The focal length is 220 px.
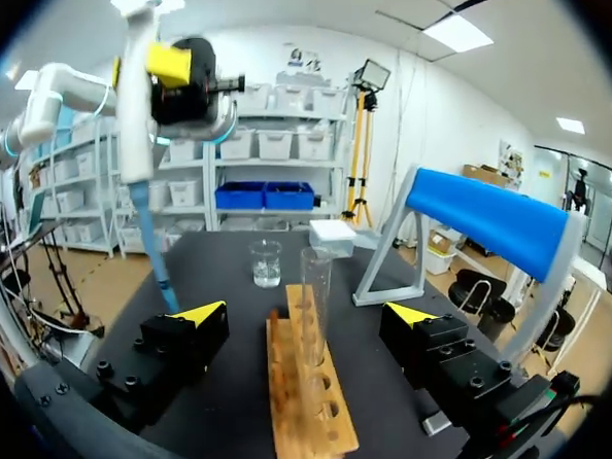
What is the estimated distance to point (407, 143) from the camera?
236.1cm

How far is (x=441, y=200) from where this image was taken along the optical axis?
10.04 inches

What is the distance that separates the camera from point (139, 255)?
6.132 ft

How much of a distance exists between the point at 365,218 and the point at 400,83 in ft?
5.926

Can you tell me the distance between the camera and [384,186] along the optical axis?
2495 mm

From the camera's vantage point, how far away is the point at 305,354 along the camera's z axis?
182 millimetres

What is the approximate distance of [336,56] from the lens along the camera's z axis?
6.157ft

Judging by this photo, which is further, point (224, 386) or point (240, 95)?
point (240, 95)

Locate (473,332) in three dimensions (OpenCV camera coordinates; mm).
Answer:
(321, 199, 289)

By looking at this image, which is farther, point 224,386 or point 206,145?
point 206,145

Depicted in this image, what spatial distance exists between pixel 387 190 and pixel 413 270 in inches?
86.35

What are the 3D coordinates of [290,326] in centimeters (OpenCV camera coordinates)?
(-2.5, 15.3, 31.8)

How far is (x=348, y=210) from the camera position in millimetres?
1876

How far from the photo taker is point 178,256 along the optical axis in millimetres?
522

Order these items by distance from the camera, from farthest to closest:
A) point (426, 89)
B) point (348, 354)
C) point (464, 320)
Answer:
point (426, 89) → point (464, 320) → point (348, 354)

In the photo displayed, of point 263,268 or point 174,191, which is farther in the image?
point 174,191

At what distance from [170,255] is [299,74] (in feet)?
7.381

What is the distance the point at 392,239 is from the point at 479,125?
3759 mm

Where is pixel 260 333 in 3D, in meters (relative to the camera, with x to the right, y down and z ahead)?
(-0.074, 0.170, 0.319)

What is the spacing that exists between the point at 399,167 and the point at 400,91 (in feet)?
3.279

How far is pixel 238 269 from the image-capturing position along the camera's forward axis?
502 mm

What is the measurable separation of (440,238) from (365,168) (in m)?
1.045

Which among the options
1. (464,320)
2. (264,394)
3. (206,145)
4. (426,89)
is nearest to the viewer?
(264,394)
